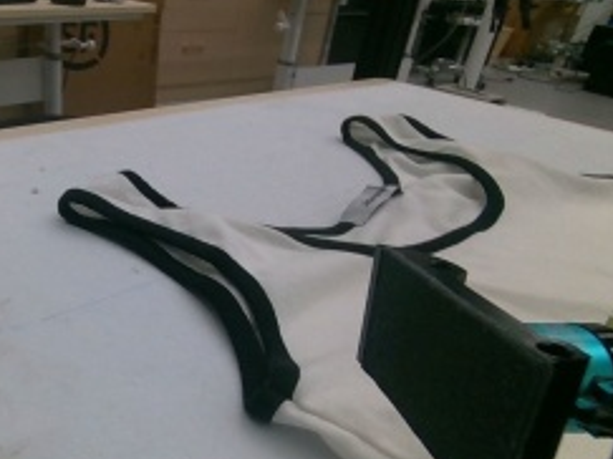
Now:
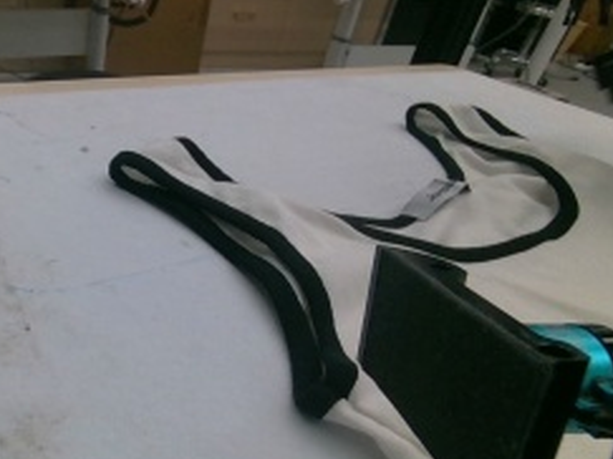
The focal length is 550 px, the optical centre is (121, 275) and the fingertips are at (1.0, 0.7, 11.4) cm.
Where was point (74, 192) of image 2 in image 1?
[26, 233]
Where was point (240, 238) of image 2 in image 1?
[187, 259]
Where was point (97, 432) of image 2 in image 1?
[55, 458]
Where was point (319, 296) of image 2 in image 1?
[263, 306]
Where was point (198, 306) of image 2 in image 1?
[148, 328]
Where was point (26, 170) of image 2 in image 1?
out of view
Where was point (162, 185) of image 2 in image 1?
[109, 217]
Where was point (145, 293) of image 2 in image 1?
[97, 322]
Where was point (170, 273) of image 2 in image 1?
[121, 300]
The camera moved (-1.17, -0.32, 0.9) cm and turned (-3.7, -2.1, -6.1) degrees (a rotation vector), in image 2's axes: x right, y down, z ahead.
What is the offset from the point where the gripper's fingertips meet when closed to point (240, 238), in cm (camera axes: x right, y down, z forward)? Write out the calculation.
Match in image 1: (187, 259)
Lens distortion: small
With the camera's turn undone = (187, 259) rotated by (3.7, 2.1, 6.1) degrees = (211, 231)
Shift in x = 211 - 240 = -29 px
Pixels from centre = 211 - 121 = 90 px
Depth = (focal length * move right - pixels from centre * move ahead) / shift = (550 * (-1.17) - 90 * 0.9) / (-29) = (-643.5 - 81) / (-29) = -724.5 / (-29) = 25.0 cm
Right of the camera = (x - centre x) * depth / focal length = (240 - 121) * 25.0 / 550 = 5.4 cm
Down from the camera = (y - centre y) * depth / focal length = (238 - 275) * 25.0 / 550 = -1.7 cm
From the fingertips = (right, down, depth) - fingertips = (5.4, -1.7, 25.0) - (1.0, 0.7, 11.4) = (4.4, -2.4, 13.6) cm
If I closed now, would that point be between the fingertips? no
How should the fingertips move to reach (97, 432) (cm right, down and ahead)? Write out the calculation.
Match in image 1: (55, 458)
Lens distortion: small
With the camera's turn undone = (55, 458) rotated by (3.7, 2.1, 6.1) degrees = (60, 412)
Shift in x = 60 - 97 = -37 px
Pixels from centre = 60 - 121 = -61 px
Depth = (focal length * move right - pixels from centre * move ahead) / shift = (550 * (-1.17) - (-61) * 0.9) / (-37) = (-643.5 - (-54.9)) / (-37) = -588.6 / (-37) = 15.9 cm
Right of the camera = (x - centre x) * depth / focal length = (97 - 121) * 15.9 / 550 = -0.7 cm
Down from the camera = (y - centre y) * depth / focal length = (432 - 275) * 15.9 / 550 = 4.5 cm
From the fingertips = (right, down, depth) - fingertips = (-0.7, 4.5, 15.9) - (1.0, 0.7, 11.4) = (-1.7, 3.8, 4.5) cm
If I closed now, would that point be between the fingertips? no
